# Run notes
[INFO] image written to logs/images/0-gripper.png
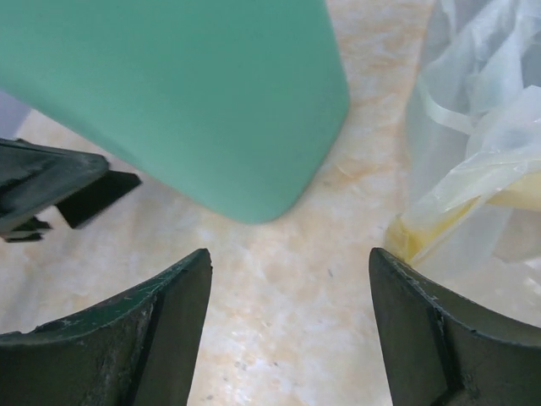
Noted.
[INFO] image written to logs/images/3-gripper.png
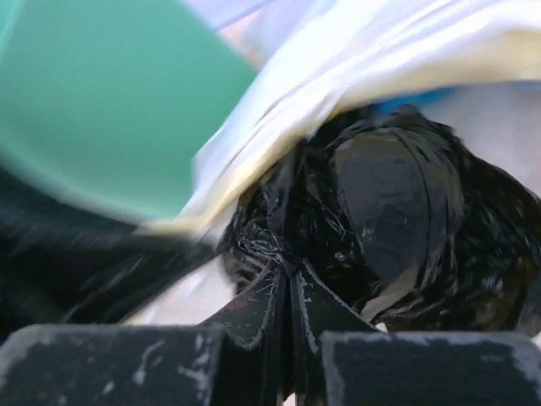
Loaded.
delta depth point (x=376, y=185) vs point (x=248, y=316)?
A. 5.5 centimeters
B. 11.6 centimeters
A. 5.5 centimeters
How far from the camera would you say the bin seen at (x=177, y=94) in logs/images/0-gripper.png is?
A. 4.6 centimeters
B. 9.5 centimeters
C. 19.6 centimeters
C. 19.6 centimeters
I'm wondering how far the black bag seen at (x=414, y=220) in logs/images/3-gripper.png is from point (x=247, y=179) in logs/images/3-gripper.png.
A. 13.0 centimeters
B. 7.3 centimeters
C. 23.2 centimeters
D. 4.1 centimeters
B. 7.3 centimeters
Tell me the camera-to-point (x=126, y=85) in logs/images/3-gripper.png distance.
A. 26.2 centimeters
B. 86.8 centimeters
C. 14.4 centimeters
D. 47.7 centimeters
A. 26.2 centimeters
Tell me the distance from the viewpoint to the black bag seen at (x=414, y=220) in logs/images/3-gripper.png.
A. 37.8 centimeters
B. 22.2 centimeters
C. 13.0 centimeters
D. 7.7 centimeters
C. 13.0 centimeters
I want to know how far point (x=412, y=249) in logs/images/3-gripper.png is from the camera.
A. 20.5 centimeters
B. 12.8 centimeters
B. 12.8 centimeters
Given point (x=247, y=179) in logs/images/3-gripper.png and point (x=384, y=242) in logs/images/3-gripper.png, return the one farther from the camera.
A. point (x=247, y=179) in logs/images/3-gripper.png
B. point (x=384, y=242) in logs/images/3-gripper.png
A. point (x=247, y=179) in logs/images/3-gripper.png
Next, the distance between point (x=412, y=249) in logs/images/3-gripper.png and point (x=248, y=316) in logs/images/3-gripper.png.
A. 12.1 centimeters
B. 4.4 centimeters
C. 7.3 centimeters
C. 7.3 centimeters
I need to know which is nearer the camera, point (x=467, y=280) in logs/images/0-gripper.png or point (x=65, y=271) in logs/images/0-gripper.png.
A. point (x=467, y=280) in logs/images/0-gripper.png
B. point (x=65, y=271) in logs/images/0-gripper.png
A. point (x=467, y=280) in logs/images/0-gripper.png
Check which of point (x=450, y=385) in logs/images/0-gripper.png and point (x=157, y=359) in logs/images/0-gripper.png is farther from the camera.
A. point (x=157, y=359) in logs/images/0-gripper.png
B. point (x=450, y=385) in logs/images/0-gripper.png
A. point (x=157, y=359) in logs/images/0-gripper.png
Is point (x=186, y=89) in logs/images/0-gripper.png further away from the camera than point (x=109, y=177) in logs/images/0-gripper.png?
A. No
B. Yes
A. No
